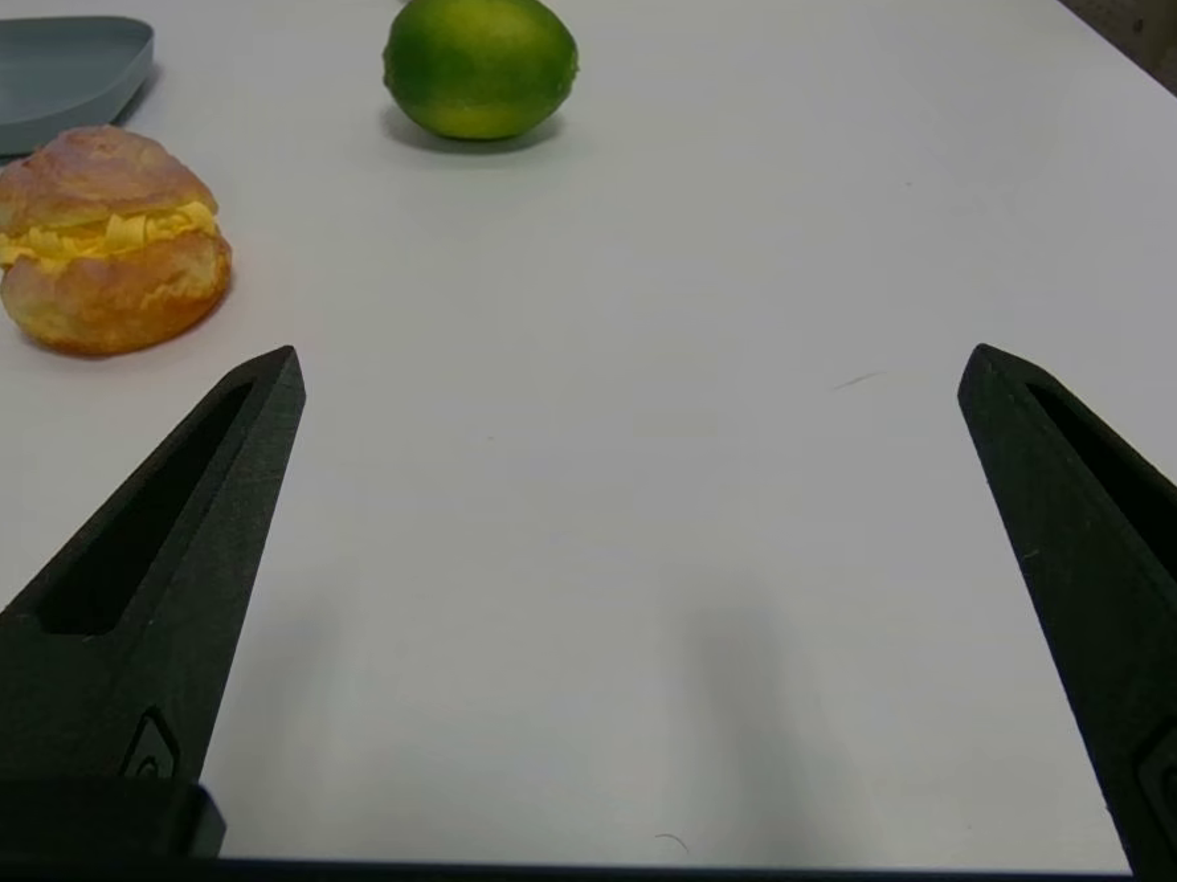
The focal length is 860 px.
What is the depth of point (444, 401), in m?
0.271
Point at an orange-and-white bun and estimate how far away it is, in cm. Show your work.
Pixel: (109, 244)
Opposite edges: (95, 128), (126, 351)
Size in the image = √((126 − 95)² + (351 − 128)²) = 225 px
Physical size ≈ 7.4 cm
Depth = focal length × physical size / size in the image = 860 × 7.4 / 225 = 28.3 cm
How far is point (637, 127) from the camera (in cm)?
40.9
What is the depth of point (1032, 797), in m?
0.177
